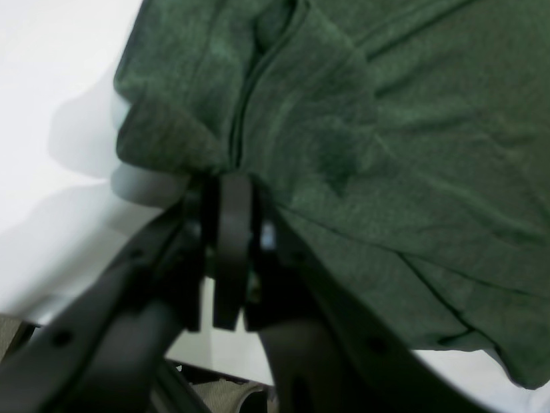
Along the viewing direction, how far away is the point at (15, 261)?
Answer: 11.9 cm.
Along the viewing direction, how far away is the point at (371, 206)?
Answer: 19.4 cm.
Along the viewing direction, how far away is the point at (394, 245)?
Answer: 20.5 cm.
Along the viewing direction, how far away is the point at (51, 345)?
Answer: 5.5 cm.
Along the viewing direction, how far away is the point at (383, 56)?
Answer: 19.4 cm.
Along the viewing direction, how far away is the point at (354, 79)?
Answer: 16.5 cm.
Please tell me the depth of the point at (220, 11) as seen from the camera.
Answer: 13.5 cm.
Roughly how far is the point at (220, 11) from the point at (354, 79) in the actual scene?
Answer: 6.4 cm.
